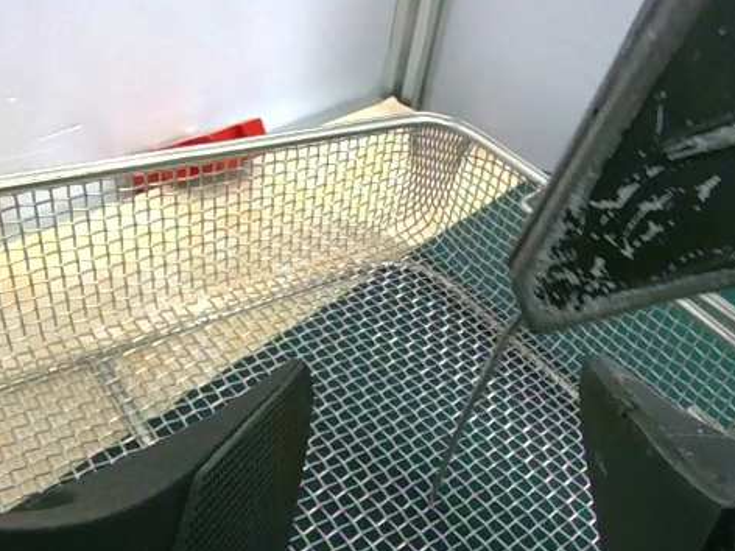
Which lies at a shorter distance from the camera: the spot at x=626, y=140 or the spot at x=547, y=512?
the spot at x=626, y=140
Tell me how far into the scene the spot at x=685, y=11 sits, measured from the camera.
Maybe 8.6 cm.
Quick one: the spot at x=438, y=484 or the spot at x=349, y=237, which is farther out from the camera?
It's the spot at x=349, y=237.
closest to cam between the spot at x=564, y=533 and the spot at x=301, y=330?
The spot at x=564, y=533 is nearer the lens.
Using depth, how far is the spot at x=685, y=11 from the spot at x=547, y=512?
About 18.5 cm.
